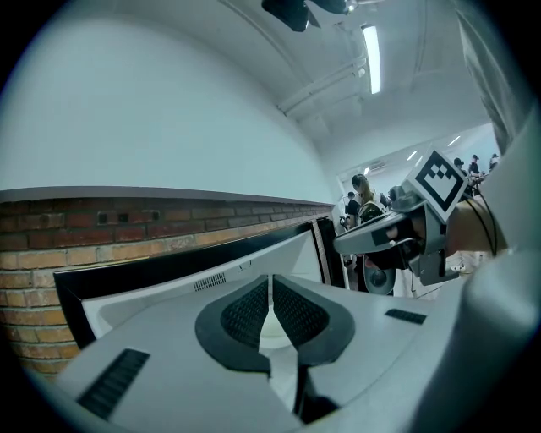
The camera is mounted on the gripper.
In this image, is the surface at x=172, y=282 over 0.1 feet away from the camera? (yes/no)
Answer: yes
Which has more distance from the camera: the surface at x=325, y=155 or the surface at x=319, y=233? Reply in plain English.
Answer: It's the surface at x=325, y=155.
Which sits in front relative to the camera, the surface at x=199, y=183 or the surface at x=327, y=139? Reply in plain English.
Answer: The surface at x=199, y=183 is nearer the lens.
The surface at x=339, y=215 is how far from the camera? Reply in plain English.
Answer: Depth: 8.6 feet.
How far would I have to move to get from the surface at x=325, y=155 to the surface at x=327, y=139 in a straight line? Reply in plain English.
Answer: I'd say 1.3 feet.
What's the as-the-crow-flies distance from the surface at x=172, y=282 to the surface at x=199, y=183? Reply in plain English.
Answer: About 1.4 feet apart.
